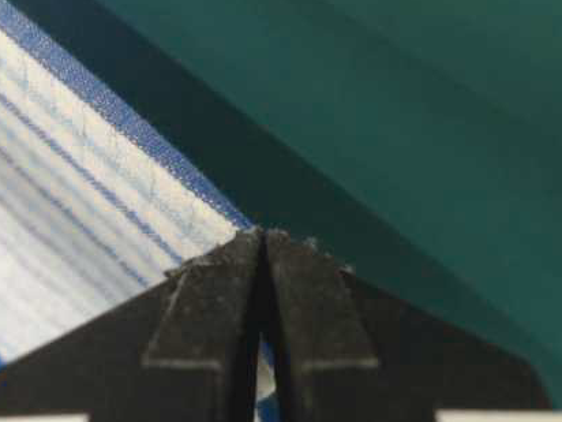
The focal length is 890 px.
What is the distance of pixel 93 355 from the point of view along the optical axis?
91mm

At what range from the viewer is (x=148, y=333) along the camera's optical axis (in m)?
0.10

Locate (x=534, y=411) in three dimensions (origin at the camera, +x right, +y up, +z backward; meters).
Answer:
(0.023, -0.019, -0.082)

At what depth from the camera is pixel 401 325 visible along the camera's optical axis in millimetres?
102

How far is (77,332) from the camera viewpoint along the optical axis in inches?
3.87

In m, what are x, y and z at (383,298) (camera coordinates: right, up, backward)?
(0.013, -0.011, -0.113)

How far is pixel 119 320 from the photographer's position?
0.10 metres

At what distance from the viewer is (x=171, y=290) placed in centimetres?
11.6

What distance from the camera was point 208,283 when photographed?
0.390 ft

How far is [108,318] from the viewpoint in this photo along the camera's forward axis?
0.338 feet

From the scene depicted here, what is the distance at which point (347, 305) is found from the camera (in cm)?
11.1

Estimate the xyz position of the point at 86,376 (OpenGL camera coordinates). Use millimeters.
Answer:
(-19, -16, -86)
